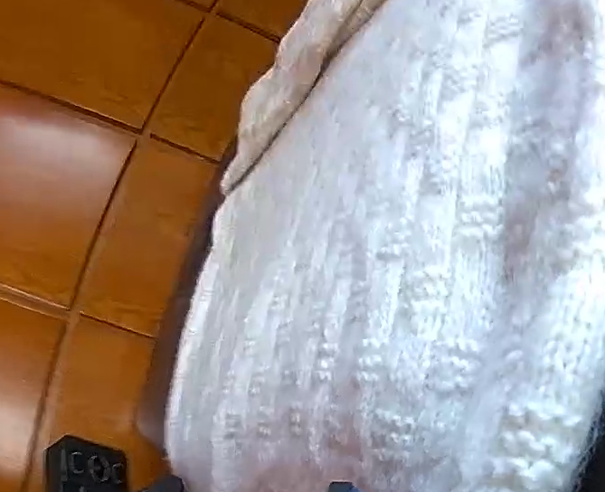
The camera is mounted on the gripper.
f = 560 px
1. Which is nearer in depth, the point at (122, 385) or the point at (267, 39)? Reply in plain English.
For the point at (122, 385) versus the point at (267, 39), closer to the camera is the point at (122, 385).
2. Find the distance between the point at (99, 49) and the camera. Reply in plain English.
The camera sees the point at (99, 49) at a depth of 110.8 cm.
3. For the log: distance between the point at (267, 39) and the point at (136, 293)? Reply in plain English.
The estimated distance from the point at (136, 293) to the point at (267, 39) is 68.3 cm.
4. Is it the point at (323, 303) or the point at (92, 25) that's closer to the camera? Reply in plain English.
Between the point at (92, 25) and the point at (323, 303), the nearer to the camera turns out to be the point at (323, 303).
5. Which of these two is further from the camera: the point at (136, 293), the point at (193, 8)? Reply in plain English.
Of the point at (136, 293) and the point at (193, 8), the one sitting further away is the point at (193, 8).
